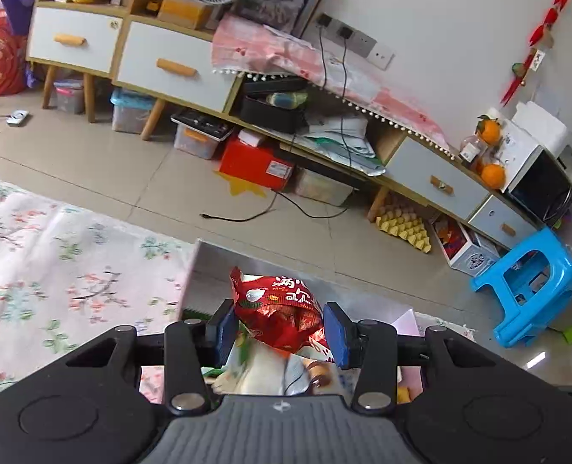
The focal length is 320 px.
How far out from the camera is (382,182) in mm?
1013

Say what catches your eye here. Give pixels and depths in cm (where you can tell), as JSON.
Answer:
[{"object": "open pale box", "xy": [215, 263], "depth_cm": 27.5}, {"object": "long low cabinet", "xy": [173, 66], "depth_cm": 74.9}, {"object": "tiled floor", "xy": [113, 168], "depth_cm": 79.3}, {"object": "loose black cable", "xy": [239, 219]}, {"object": "blue stool", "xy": [525, 282], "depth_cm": 123.3}, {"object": "red foil snack packet", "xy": [279, 308], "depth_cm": 14.4}]

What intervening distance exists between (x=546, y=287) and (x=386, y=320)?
1.068m

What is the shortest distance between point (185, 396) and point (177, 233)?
0.720 metres

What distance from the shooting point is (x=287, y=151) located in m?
0.957

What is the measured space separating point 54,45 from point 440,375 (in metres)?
1.137

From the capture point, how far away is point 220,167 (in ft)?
3.189

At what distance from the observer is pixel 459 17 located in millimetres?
845

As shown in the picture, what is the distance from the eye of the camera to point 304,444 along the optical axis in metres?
0.048

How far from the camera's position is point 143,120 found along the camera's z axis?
35.71 inches

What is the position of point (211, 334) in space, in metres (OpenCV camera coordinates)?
(-0.024, 0.033, 0.098)

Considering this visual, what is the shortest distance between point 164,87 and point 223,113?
0.652ft

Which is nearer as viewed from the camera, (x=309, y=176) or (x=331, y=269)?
(x=331, y=269)

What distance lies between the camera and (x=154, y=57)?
2.409 ft

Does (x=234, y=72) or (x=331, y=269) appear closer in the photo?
(x=234, y=72)

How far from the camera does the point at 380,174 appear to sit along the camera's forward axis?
0.990 metres

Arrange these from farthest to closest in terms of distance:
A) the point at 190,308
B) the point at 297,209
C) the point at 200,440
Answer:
1. the point at 297,209
2. the point at 190,308
3. the point at 200,440

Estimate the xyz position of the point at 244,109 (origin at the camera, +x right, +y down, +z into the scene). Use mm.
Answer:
(-117, -350, 855)
